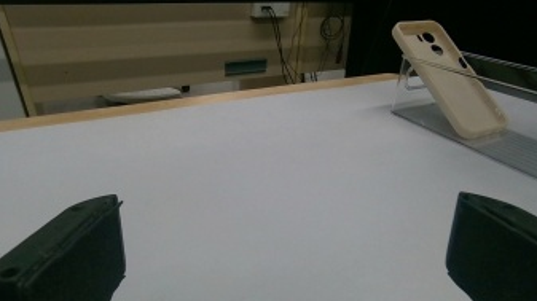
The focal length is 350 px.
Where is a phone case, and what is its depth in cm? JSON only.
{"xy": [472, 110], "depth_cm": 39.8}
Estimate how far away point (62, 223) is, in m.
0.073
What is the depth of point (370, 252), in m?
0.225
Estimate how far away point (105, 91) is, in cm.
137.6
